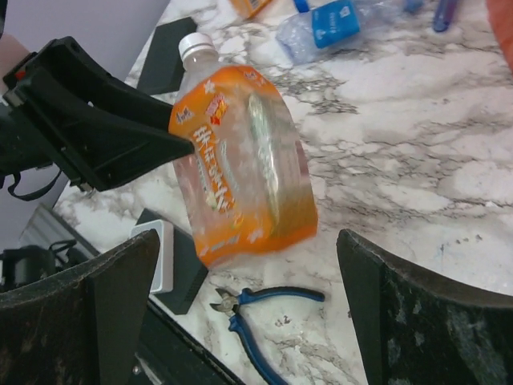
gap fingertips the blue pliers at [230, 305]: 0.286 metres
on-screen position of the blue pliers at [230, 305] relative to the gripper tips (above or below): below
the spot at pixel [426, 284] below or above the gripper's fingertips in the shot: below
